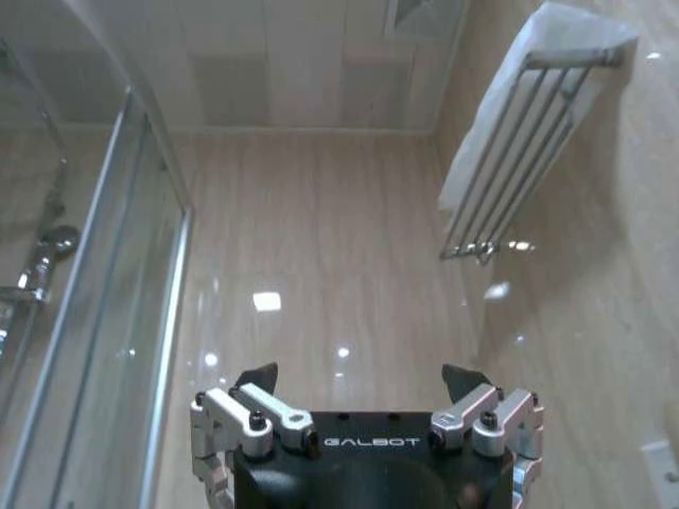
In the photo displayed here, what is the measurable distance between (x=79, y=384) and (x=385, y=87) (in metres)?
1.329

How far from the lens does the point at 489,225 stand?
101.7 cm

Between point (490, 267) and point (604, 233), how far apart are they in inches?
18.20

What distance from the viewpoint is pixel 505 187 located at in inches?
35.45

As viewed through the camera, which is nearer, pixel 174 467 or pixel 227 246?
pixel 174 467

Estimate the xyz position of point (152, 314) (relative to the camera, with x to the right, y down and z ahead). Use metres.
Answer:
(-0.605, 0.144, 1.102)

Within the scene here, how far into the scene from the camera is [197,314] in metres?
1.229

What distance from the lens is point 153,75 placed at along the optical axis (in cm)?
138.0

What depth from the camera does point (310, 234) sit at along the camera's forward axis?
140.6cm

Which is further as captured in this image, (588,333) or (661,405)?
(588,333)

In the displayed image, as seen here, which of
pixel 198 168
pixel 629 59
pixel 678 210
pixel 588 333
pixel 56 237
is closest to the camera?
pixel 678 210

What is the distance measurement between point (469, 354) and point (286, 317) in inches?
26.93

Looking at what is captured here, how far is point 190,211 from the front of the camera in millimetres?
1368

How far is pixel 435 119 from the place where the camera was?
1630 millimetres

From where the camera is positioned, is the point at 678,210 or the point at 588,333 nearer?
the point at 678,210

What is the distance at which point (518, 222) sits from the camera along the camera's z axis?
40.13 inches

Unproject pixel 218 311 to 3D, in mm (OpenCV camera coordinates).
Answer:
(-443, 152, 1241)

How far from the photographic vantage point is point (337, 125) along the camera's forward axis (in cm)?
161.4

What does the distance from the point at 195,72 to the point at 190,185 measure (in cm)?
34.1

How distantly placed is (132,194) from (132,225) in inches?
2.56

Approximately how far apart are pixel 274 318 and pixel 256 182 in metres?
0.484

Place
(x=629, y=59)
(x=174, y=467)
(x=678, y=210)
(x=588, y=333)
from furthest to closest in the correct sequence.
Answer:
(x=174, y=467), (x=588, y=333), (x=629, y=59), (x=678, y=210)

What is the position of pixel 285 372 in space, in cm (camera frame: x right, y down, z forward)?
(-18.7, 30.2, 117.6)
